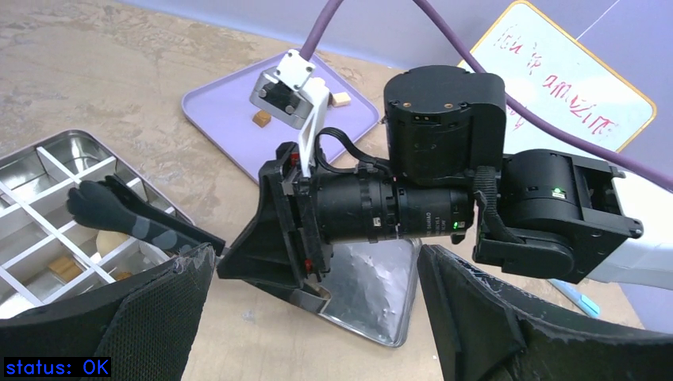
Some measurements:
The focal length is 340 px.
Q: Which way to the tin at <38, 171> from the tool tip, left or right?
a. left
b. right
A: a
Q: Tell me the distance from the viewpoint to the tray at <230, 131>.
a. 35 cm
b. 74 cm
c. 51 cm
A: c
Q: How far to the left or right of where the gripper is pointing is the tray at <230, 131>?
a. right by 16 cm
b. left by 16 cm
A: b
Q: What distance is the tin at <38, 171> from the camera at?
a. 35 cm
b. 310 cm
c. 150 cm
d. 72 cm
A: a
